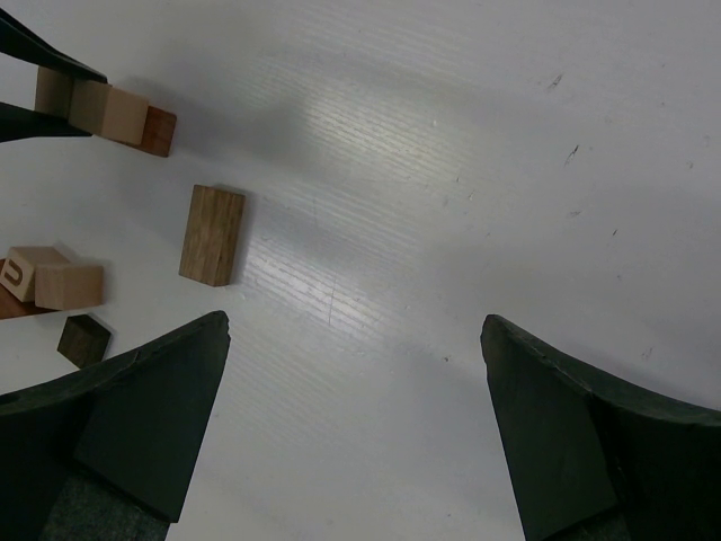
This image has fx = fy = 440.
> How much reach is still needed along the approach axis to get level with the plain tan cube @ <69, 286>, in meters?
0.100
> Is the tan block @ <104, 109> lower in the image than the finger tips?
nope
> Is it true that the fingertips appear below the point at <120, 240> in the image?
yep
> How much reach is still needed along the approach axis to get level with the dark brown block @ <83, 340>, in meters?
0.079
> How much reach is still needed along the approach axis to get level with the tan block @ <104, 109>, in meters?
0.151
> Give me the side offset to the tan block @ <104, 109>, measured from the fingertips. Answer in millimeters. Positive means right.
-150
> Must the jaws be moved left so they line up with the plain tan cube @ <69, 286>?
yep
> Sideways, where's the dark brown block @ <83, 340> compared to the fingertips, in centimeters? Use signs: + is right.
-20.1
